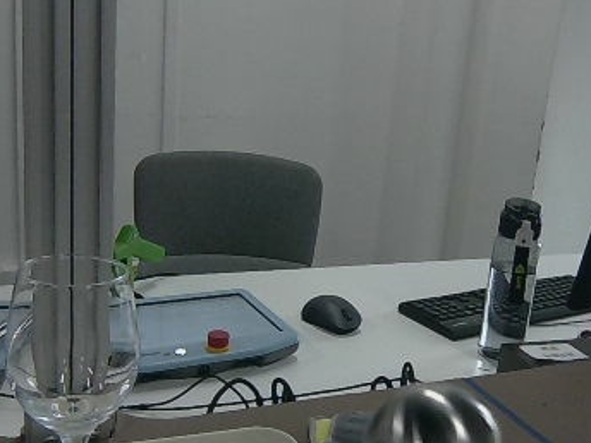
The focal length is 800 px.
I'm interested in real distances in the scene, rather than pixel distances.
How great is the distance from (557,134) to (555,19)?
0.342m

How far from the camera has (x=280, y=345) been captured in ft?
3.609

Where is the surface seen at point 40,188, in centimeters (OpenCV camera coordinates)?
(-18.4, -2.4, 60.7)

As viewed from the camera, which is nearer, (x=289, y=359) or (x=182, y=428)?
(x=182, y=428)

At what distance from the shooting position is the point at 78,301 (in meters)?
0.469

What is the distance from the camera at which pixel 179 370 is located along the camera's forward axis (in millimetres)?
1029

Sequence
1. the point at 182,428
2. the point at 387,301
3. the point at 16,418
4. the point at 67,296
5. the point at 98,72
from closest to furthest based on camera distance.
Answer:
the point at 67,296, the point at 98,72, the point at 182,428, the point at 16,418, the point at 387,301

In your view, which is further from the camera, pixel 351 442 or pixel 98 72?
pixel 351 442

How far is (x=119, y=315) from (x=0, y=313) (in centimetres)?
74.4

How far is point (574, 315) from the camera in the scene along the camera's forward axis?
1371 mm

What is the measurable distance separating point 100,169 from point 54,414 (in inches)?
7.93

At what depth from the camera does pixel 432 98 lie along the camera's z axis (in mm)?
2834

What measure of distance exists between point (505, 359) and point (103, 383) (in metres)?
0.665

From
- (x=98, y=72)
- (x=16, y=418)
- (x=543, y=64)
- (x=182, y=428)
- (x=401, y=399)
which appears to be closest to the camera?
(x=401, y=399)

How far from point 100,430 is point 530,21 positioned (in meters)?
2.103

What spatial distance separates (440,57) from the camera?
9.143 feet

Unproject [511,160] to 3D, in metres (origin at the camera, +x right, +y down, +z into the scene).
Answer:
(0.685, -0.195, 2.500)

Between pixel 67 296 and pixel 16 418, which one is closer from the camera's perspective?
pixel 67 296

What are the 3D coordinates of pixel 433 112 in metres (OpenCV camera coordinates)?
(0.491, -0.388, 2.826)

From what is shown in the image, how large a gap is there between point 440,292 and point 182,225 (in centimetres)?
75.6

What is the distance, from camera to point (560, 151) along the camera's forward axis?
2.433 meters

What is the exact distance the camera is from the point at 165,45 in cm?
265.7

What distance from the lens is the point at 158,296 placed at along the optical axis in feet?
4.090
